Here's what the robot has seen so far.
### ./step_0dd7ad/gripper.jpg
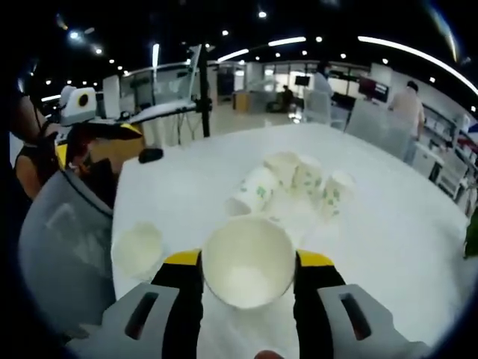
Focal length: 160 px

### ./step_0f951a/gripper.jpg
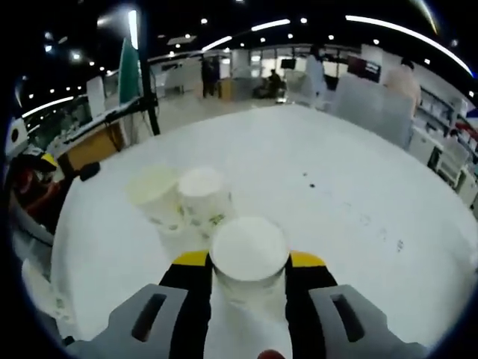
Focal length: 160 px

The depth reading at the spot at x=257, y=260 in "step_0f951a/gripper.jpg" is 85 mm.
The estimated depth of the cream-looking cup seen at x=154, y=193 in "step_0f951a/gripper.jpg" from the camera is 157 mm.
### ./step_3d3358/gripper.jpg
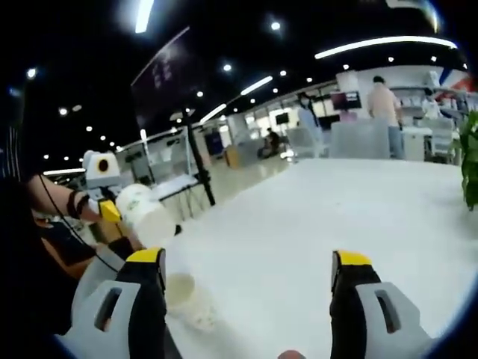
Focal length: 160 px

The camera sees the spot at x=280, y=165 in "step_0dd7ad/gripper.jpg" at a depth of 291 mm.
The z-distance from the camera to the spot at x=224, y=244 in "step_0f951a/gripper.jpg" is 91 mm.
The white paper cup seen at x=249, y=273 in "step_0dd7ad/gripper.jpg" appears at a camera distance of 87 mm.
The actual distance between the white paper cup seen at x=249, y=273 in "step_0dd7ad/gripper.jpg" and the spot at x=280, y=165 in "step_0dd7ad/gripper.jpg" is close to 231 mm.
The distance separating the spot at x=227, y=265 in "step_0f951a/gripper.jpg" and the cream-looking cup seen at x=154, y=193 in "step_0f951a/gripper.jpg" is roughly 125 mm.
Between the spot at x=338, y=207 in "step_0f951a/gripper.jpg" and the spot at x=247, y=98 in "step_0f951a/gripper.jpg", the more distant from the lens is the spot at x=247, y=98 in "step_0f951a/gripper.jpg".
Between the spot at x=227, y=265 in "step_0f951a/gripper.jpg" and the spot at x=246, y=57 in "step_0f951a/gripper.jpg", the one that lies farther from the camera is the spot at x=246, y=57 in "step_0f951a/gripper.jpg".
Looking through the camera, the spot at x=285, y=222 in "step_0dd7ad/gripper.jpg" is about 271 mm away.
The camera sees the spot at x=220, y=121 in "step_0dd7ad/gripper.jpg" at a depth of 4038 mm.
